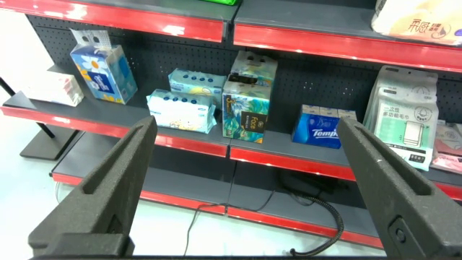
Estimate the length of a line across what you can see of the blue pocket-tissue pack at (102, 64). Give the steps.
Physical size ≈ 15.8 cm
Endpoints: (82, 76), (123, 53)
Apparent size = √((123 - 82)² + (76 - 53)²) = 47 px
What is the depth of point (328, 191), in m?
1.021
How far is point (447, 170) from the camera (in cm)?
71.3
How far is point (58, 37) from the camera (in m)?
0.870
